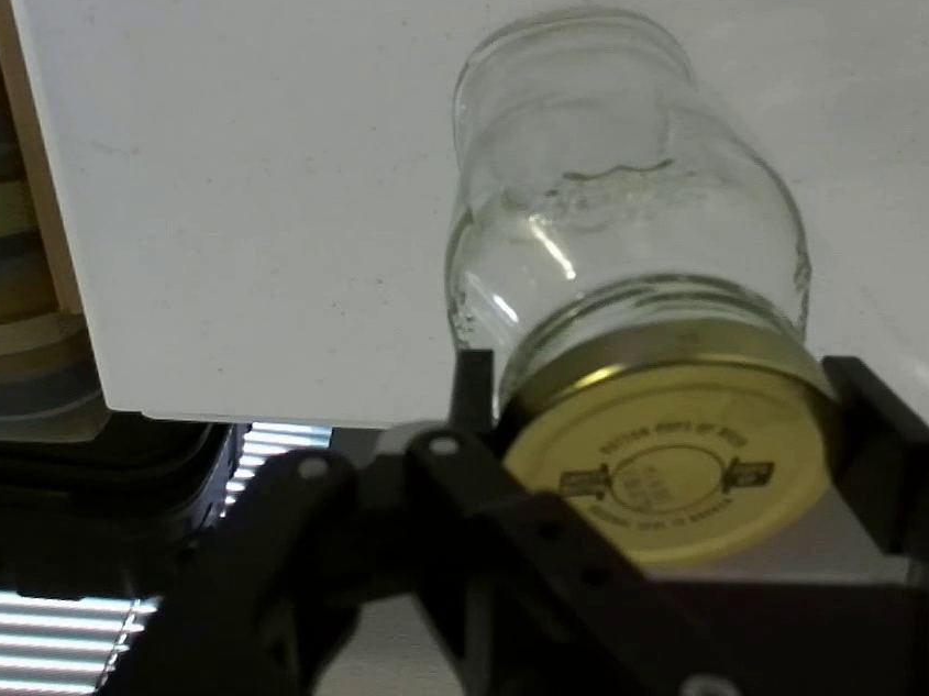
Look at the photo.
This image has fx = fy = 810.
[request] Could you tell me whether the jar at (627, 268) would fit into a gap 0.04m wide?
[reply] No.
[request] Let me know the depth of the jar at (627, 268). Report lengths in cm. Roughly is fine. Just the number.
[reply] 15
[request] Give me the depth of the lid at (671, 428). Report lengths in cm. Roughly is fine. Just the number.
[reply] 14
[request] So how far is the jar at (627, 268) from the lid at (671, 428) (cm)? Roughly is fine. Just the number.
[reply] 3
